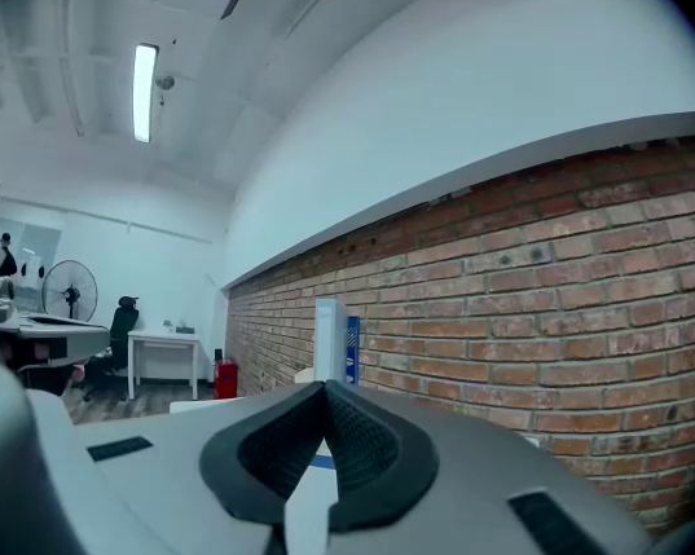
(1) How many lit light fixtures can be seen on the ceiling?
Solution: Just one.
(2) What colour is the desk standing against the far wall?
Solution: The desk is white.
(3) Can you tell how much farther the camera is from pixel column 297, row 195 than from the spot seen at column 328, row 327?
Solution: ~75.1 cm
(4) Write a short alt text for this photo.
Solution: A wide-angle view from a gripper with black fingers in a high-ceilinged workspace with a brick wall and a white desk in the background.
